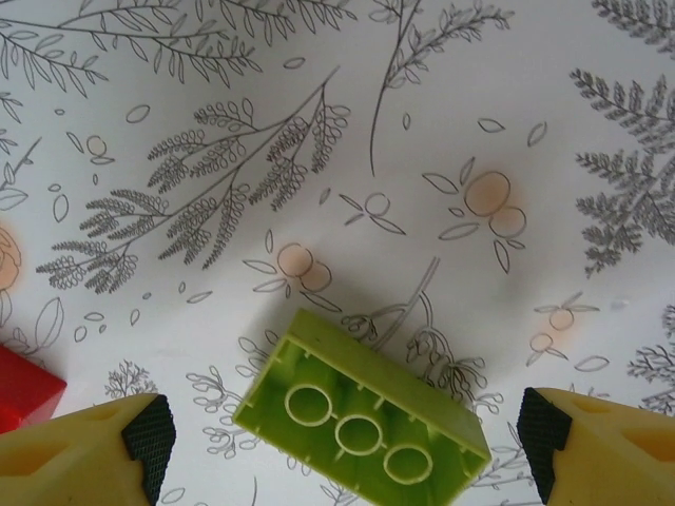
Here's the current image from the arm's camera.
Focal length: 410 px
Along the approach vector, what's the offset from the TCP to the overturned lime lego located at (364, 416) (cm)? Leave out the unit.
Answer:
1.1
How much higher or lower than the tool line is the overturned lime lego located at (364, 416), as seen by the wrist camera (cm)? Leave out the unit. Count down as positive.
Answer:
1.4
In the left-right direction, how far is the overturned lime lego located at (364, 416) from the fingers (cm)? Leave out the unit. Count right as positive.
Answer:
0.5
